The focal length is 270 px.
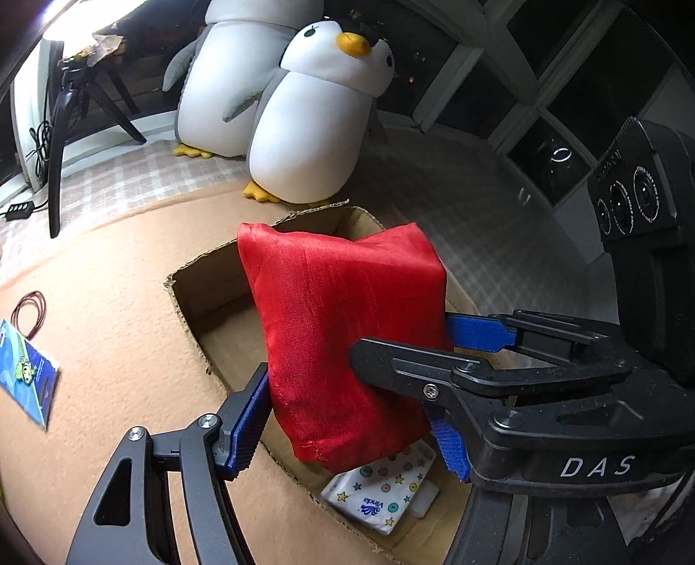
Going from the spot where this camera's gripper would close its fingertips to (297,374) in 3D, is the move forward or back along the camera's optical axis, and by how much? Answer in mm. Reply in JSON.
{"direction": "back", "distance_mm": 31}

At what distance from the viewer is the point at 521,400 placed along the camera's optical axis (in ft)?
0.202

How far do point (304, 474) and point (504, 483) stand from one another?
0.514 feet

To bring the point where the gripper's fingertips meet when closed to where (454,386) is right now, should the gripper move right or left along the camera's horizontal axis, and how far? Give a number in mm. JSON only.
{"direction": "right", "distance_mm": 31}

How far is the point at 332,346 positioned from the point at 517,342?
95mm

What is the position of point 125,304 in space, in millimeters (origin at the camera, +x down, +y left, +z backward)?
(6, 182, -162)

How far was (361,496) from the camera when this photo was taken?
13.3 centimetres

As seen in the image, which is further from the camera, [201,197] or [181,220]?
[201,197]

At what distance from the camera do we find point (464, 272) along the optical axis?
14.02 inches

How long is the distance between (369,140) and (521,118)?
3.971 ft

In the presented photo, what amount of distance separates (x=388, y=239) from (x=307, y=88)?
16.0cm

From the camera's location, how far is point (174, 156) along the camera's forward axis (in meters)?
0.262

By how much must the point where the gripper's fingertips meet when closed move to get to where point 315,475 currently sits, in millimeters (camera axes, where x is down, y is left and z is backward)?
(93, 24, -29)

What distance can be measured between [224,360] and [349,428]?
113 millimetres

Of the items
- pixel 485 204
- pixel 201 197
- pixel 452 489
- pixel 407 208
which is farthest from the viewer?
pixel 485 204

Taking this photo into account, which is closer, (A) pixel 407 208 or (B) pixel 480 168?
(A) pixel 407 208

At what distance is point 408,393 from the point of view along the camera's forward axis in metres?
0.084

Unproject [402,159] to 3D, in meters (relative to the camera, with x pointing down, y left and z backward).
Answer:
(-0.272, -0.106, -0.474)

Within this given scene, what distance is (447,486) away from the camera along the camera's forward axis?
182mm

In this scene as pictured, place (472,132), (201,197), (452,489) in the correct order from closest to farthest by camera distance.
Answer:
1. (452,489)
2. (201,197)
3. (472,132)

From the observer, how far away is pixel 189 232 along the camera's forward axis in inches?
8.57

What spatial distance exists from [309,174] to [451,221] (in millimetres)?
276

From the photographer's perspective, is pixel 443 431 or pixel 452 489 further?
pixel 452 489

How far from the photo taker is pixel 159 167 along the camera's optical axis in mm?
244

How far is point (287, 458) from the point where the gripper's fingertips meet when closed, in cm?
9.3

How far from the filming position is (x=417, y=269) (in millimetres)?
124

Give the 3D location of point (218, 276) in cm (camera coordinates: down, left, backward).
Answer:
(-1.3, 8.7, -16.3)
